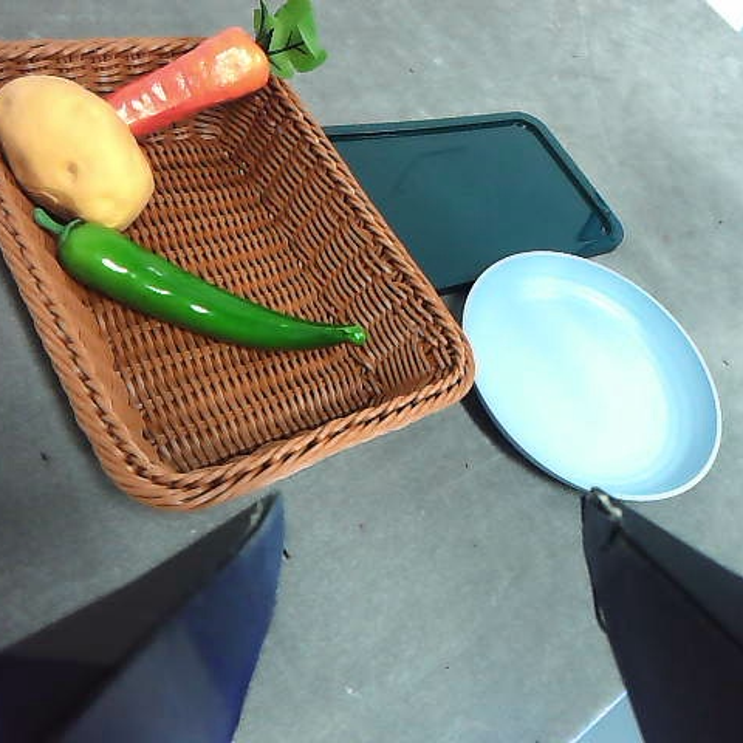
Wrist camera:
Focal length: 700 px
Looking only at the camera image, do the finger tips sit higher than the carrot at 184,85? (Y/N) N.
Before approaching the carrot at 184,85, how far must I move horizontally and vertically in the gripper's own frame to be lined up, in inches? 5.8 inches left; 3.3 inches up.
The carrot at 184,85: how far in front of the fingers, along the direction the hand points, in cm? ~33.0 centimetres.
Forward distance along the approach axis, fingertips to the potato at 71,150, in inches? ~10.0 inches.
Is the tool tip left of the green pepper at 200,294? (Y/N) N.
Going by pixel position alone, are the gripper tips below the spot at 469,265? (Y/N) Y.
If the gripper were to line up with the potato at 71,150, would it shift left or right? Left.
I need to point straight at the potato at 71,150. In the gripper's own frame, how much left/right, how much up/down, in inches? 7.1 inches left; 2.0 inches up.
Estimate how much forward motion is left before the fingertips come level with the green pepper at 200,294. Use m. ~0.244 metres.
